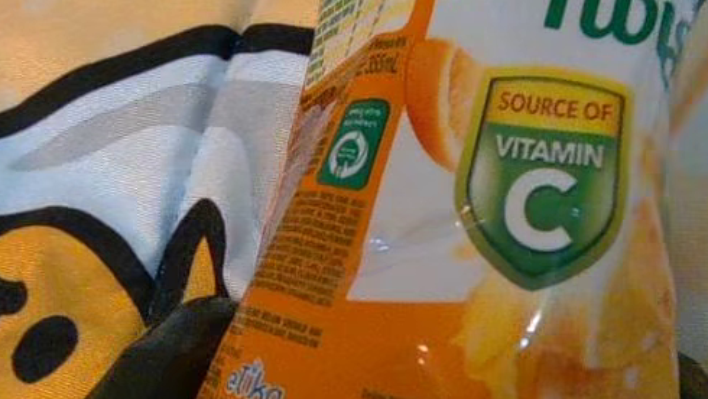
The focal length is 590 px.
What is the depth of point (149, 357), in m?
0.070
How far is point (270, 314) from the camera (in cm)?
6.4
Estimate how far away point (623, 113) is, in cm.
6.2
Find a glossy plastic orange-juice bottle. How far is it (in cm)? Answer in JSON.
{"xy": [463, 295], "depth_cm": 5.8}
